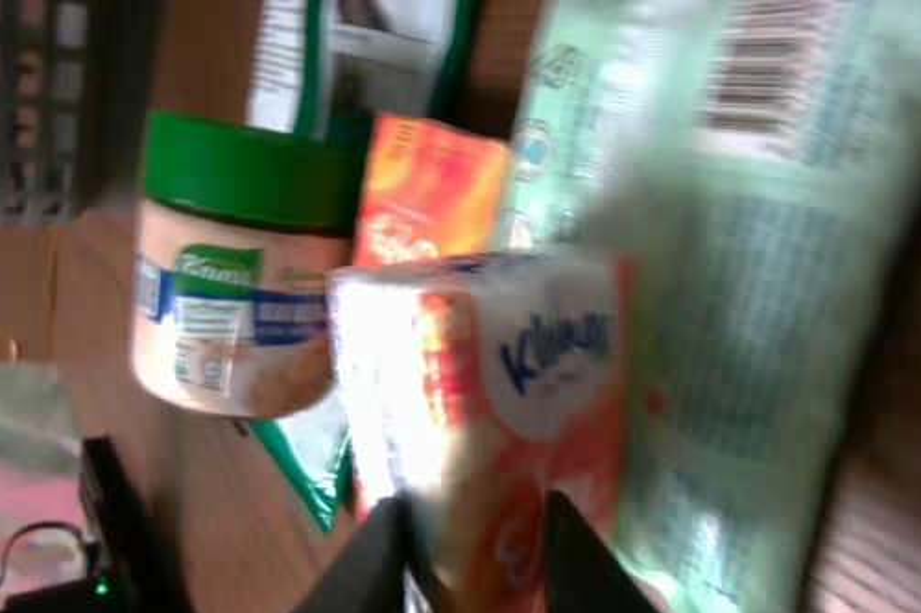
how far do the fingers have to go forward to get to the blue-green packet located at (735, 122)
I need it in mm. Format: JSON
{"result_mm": 30}

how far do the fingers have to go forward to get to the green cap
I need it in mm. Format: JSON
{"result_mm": 92}

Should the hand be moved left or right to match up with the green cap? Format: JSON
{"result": "left"}

